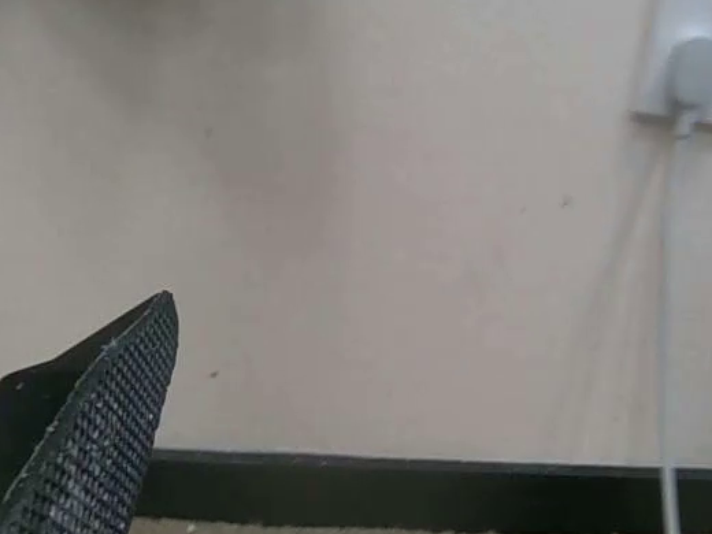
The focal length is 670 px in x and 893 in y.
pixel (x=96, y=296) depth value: 52.5 centimetres
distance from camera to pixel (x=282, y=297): 52.2 centimetres
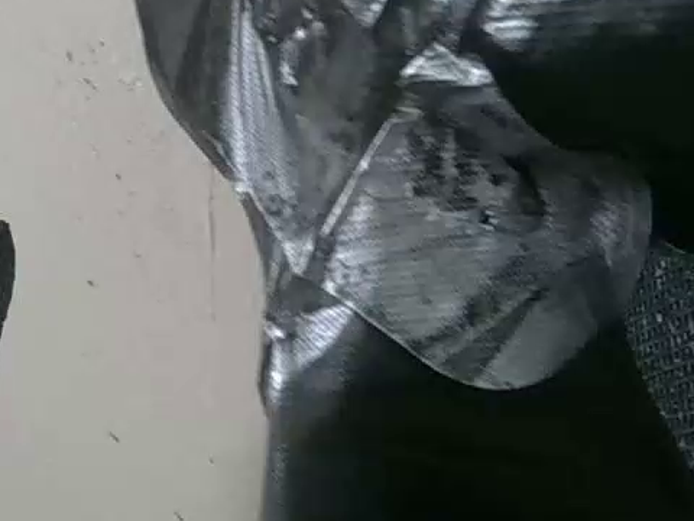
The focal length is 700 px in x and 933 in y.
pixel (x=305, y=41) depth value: 12.2 centimetres
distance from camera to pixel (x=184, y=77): 13.4 centimetres
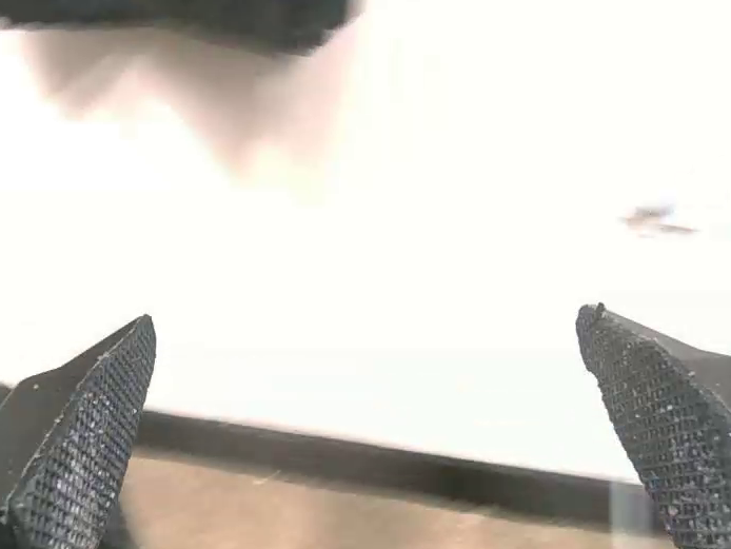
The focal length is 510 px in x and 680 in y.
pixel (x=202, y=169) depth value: 49.2 centimetres
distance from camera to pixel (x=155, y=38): 45.0 centimetres
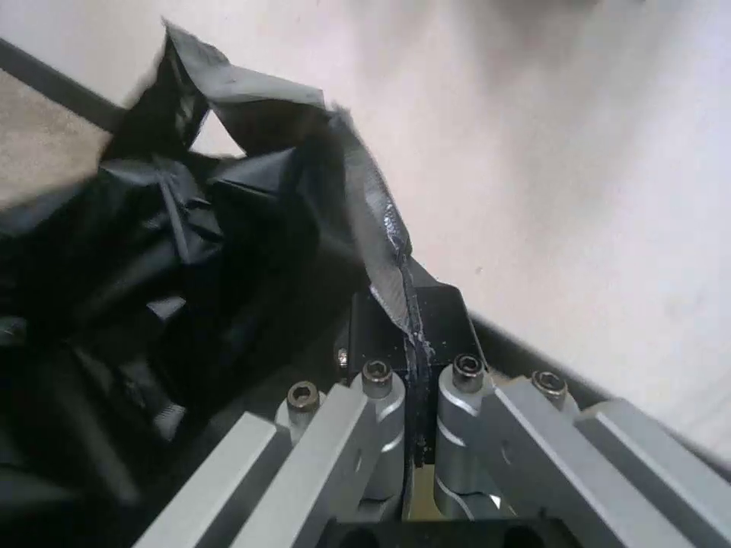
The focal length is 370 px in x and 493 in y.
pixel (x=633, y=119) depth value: 35.8 centimetres
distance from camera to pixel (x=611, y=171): 38.5 centimetres
